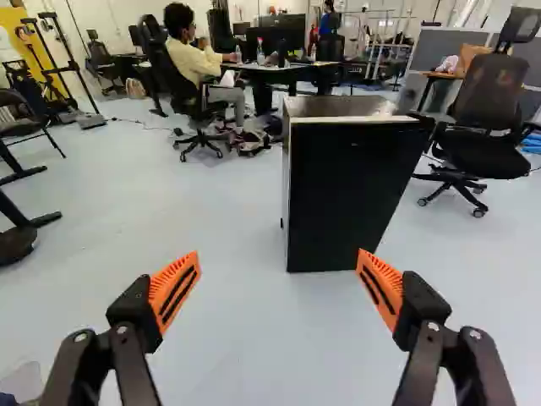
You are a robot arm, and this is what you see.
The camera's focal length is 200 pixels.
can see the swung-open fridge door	NO
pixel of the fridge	(338, 190)
